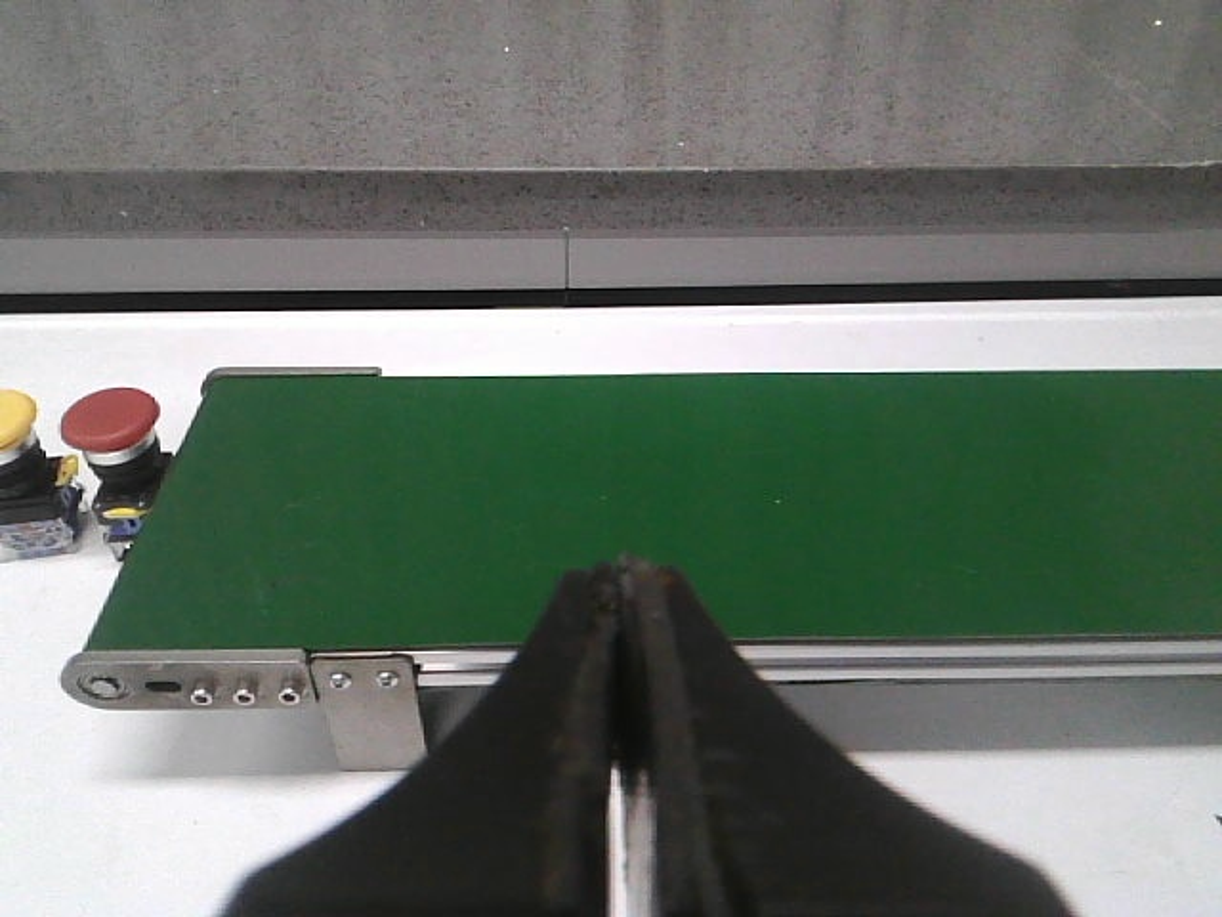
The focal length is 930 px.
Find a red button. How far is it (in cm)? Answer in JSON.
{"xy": [111, 419], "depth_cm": 39.6}
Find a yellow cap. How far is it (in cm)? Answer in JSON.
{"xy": [20, 409], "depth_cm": 40.0}
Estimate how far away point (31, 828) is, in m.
0.337
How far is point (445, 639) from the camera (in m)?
0.320
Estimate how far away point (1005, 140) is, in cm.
56.9
